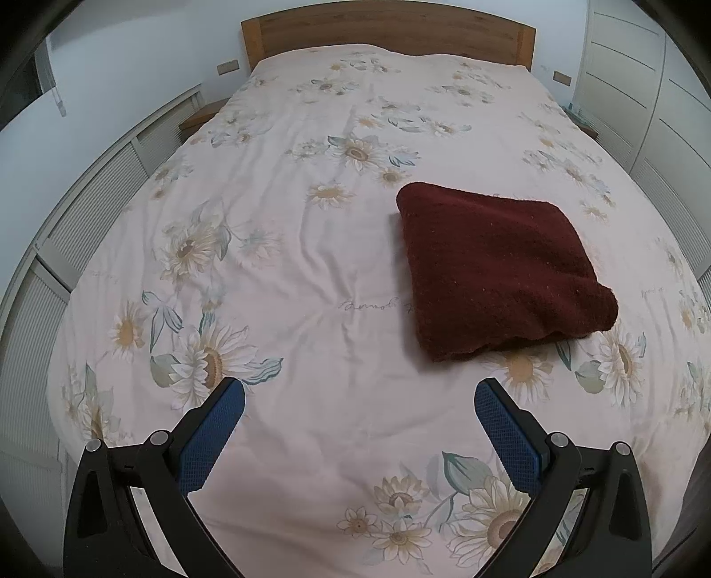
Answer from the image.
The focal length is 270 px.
Q1. how far apart the surface at [410, 326] and the surface at [518, 456]
Answer in m. Tell me briefly.
A1. That's roughly 0.247 meters.

Q2. Along the viewing direction, how far away is the surface at [547, 301] in m? Tell me briefly.
A2. Approximately 0.264 meters.

Q3. Of the surface at [376, 376] and the surface at [344, 100], which one is farther from the camera? Tell me briefly.
A3. The surface at [344, 100] sits farther back.

Q4. Which has the lower depth value, the surface at [216, 103] or the surface at [518, 456]? Tell me briefly.
A4. The surface at [518, 456], I think.

Q5. how far between the surface at [376, 376] and the surface at [547, 301]
Answer in m. Tell me briefly.
A5. 0.218 meters or so.

Q6. What distance separates the surface at [299, 495] from the surface at [344, 100] in m? Tell me briefly.
A6. That's roughly 1.014 meters.

Q7. How far does the surface at [410, 326] lie from the point of view of this shot in m? Tell me briefly.
A7. The surface at [410, 326] sits about 0.314 meters away.

Q8. what is distance of the surface at [299, 495] to the camera
Answer in m. Tell me briefly.
A8. Depth: 0.219 meters.

